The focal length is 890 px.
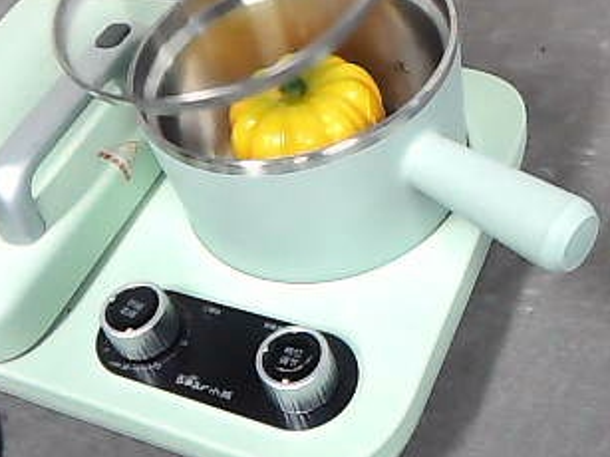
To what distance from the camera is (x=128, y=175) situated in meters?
0.482

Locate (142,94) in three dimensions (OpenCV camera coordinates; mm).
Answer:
(-77, -63, 421)

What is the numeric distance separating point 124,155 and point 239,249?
0.096m

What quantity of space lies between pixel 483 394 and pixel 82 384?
0.630 feet

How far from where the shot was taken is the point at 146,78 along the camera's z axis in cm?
43.0

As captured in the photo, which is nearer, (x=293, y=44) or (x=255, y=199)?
(x=255, y=199)

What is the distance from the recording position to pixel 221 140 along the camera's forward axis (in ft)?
1.489

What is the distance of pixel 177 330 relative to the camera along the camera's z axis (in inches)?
16.69

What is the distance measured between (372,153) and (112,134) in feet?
0.546

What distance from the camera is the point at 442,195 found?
0.385 meters

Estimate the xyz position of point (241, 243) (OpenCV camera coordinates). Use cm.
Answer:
(-3.0, 0.7, 42.3)

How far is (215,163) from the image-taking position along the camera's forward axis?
383 mm

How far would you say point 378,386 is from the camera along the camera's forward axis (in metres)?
0.388

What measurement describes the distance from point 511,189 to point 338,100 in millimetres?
117

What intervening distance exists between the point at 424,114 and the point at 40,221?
19.6 cm

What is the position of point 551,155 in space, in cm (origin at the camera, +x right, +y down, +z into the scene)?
(14.4, -4.2, 52.2)

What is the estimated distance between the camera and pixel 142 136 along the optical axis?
0.492 meters

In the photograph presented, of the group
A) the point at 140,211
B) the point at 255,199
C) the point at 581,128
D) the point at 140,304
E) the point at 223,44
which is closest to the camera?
the point at 255,199

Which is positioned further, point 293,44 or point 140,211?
point 140,211

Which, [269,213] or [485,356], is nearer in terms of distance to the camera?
[269,213]

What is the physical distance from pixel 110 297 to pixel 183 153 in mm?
86

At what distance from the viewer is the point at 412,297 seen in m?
0.414

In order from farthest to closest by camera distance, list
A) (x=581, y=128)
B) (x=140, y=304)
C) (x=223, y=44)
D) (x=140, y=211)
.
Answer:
(x=581, y=128)
(x=140, y=211)
(x=223, y=44)
(x=140, y=304)
